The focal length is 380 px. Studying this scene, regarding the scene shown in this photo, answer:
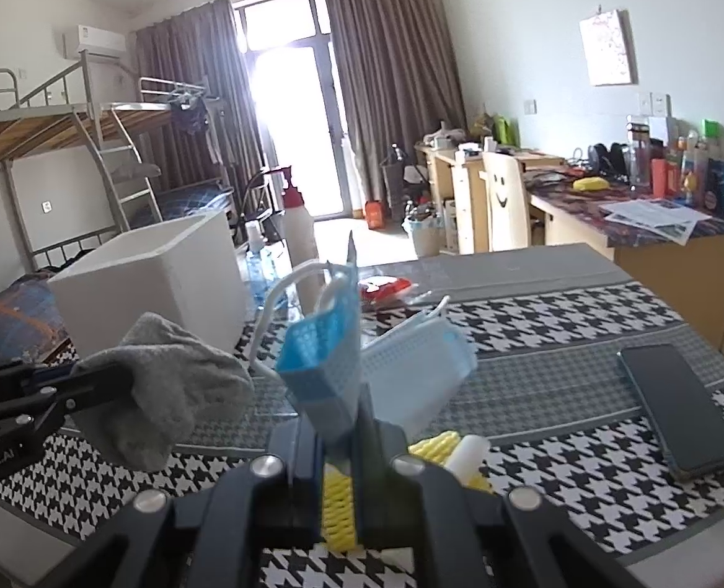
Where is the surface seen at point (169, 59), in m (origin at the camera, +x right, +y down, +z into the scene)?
(-2.041, -2.571, 3.164)

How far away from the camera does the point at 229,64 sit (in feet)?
10.587

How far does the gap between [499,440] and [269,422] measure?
20.0 centimetres

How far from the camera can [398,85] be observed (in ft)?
11.019

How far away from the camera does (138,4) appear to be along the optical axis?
2.739m

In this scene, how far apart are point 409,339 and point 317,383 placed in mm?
110

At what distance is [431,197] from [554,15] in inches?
74.55

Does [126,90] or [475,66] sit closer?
[475,66]

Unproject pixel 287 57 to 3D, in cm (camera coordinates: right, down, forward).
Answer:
(-73.7, -249.7, 338.8)

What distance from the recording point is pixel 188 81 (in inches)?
128.82

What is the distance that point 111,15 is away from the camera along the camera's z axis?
2.563 m

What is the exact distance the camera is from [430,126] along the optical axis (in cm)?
353.5

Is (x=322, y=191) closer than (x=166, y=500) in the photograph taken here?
No

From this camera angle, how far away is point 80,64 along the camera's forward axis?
1436mm

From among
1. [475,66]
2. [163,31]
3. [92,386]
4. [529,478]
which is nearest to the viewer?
[92,386]

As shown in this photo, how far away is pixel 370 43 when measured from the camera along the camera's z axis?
318.3cm

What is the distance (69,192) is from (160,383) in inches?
130.67

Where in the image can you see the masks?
(370, 368)
